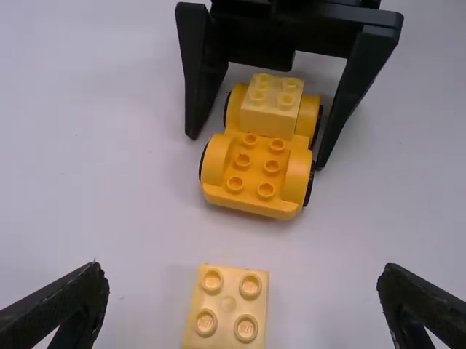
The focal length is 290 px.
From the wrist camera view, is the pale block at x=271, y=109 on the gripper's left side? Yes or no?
no
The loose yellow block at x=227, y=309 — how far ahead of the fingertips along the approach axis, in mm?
10
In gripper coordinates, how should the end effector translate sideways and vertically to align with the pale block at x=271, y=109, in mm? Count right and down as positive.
(17, -37)
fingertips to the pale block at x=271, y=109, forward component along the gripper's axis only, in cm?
9.0
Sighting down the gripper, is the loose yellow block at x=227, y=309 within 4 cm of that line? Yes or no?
yes
